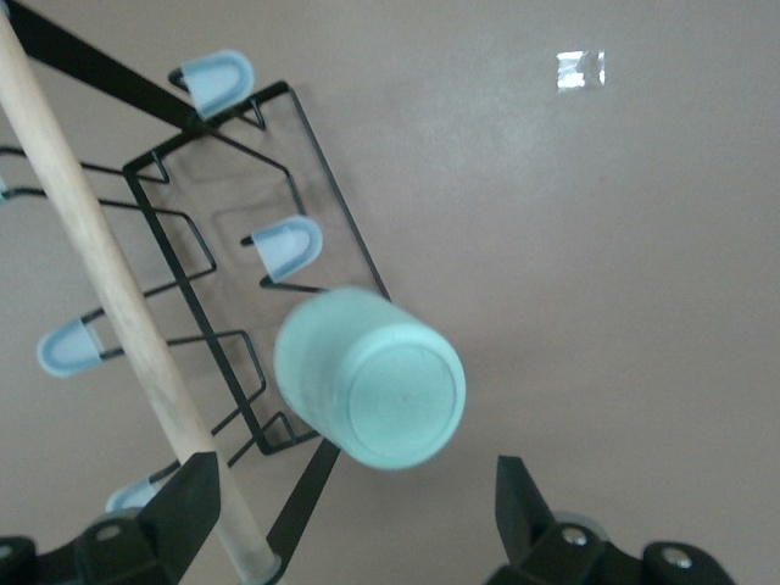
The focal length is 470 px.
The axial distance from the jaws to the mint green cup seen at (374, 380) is 1.9 centimetres.
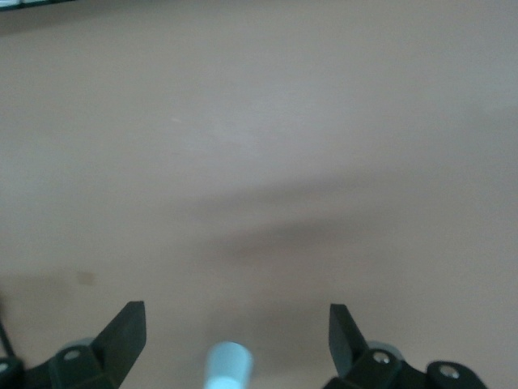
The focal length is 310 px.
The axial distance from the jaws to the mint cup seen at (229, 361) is 34.2 centimetres.
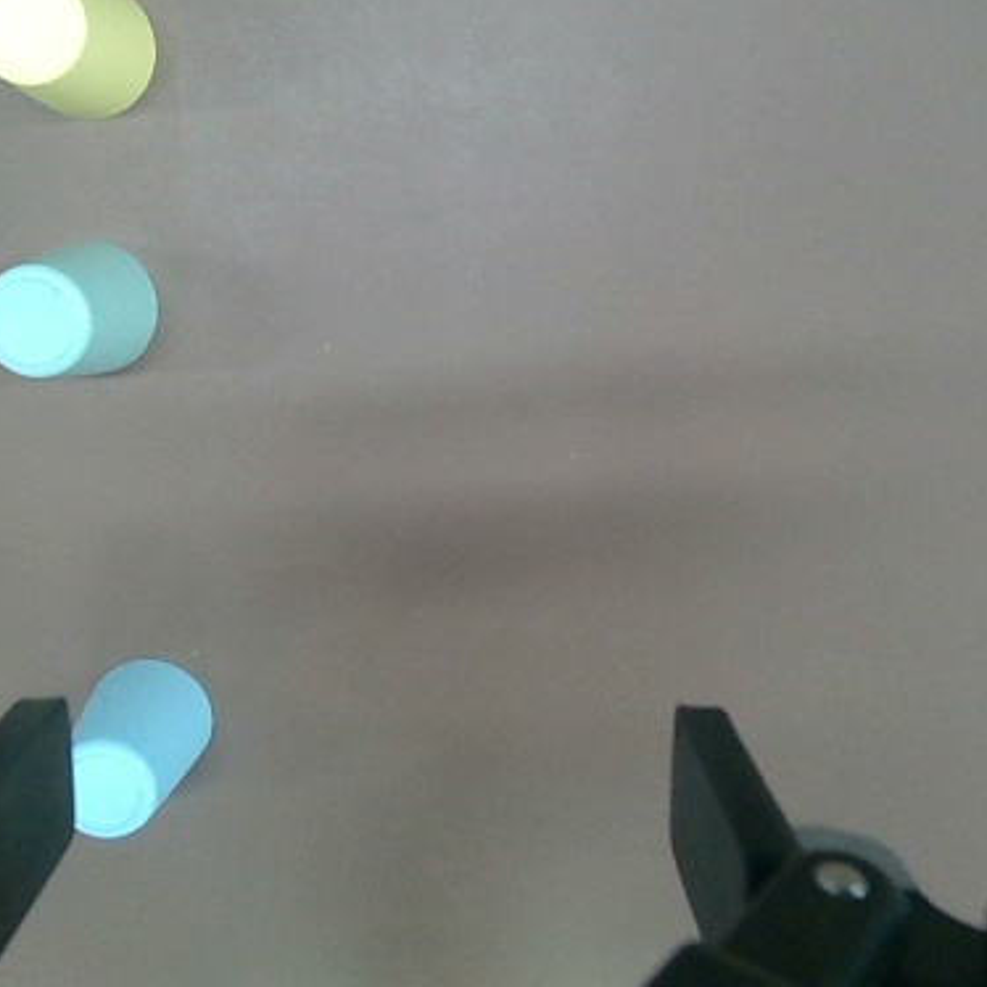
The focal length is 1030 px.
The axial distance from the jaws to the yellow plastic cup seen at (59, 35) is 34.5 centimetres.
